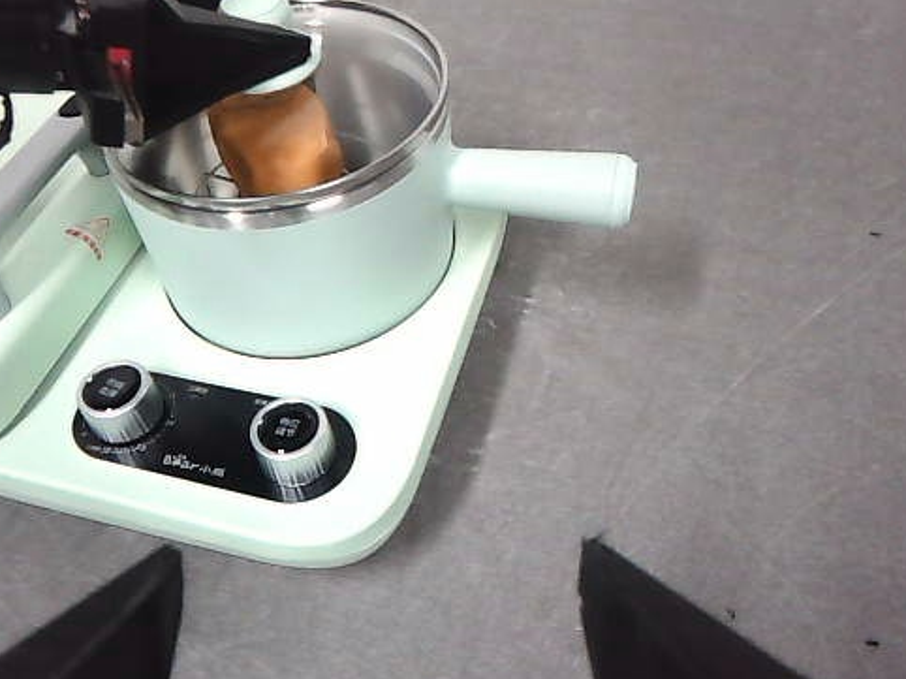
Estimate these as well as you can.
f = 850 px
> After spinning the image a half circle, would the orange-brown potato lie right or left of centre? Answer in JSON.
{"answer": "right"}
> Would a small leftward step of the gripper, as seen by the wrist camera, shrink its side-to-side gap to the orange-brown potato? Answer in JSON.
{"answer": "yes"}
